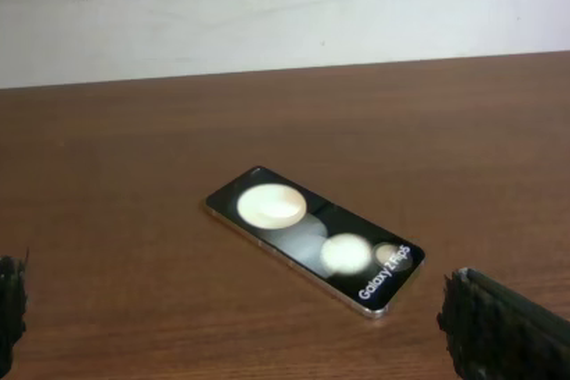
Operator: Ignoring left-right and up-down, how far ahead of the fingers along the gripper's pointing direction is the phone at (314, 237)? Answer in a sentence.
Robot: Along the gripper's pointing direction, the phone at (314, 237) lies ahead of the fingertips by 19.6 cm.
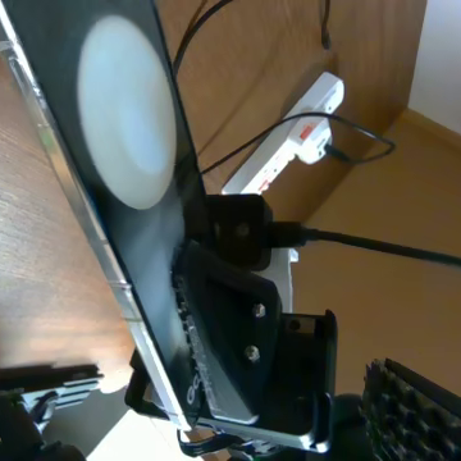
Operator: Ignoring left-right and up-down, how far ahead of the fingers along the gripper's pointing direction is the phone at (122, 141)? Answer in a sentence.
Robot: Along the gripper's pointing direction, the phone at (122, 141) lies ahead of the fingertips by 4.8 cm.
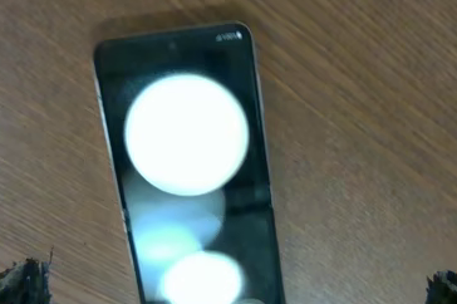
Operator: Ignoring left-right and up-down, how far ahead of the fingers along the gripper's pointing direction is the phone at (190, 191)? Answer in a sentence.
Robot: Along the gripper's pointing direction, the phone at (190, 191) lies ahead of the fingertips by 9.4 cm.
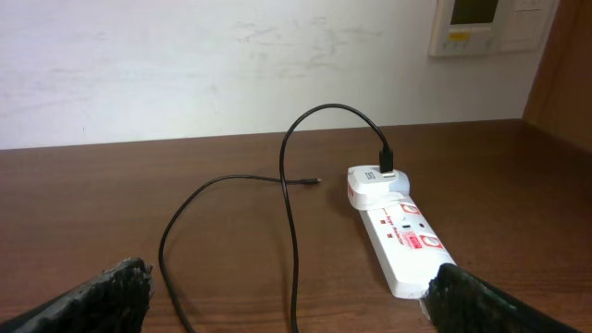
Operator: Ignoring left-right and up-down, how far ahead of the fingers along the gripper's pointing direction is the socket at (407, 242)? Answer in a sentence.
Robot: Along the gripper's pointing direction, the socket at (407, 242) lies ahead of the fingertips by 17.4 cm.
